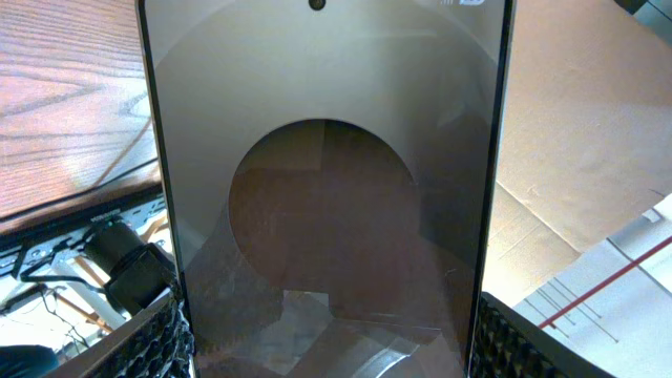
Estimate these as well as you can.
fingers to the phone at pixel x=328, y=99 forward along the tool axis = 0.009 m.
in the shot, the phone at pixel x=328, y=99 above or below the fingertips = Above.
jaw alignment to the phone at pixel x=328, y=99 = Left 0.001 m and up 0.056 m.
